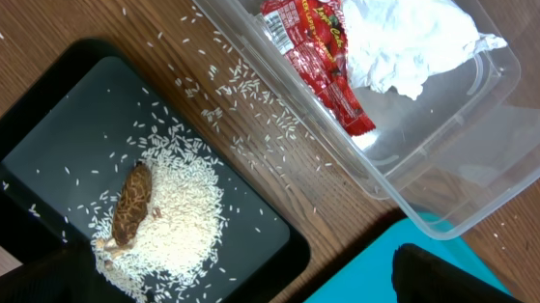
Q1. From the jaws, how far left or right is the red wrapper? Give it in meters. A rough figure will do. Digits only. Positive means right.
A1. 0.04

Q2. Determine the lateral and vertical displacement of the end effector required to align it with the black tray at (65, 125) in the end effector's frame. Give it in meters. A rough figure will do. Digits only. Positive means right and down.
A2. [-0.16, 0.04]

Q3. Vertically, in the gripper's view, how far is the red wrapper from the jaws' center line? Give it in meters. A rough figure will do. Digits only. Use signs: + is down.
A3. -0.06

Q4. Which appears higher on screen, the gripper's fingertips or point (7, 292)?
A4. The gripper's fingertips.

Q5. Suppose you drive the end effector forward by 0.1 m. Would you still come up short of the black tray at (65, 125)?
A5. Yes.

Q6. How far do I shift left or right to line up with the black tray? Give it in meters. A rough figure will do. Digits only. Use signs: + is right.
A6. -0.16

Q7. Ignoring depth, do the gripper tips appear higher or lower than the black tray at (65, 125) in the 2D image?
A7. Lower.

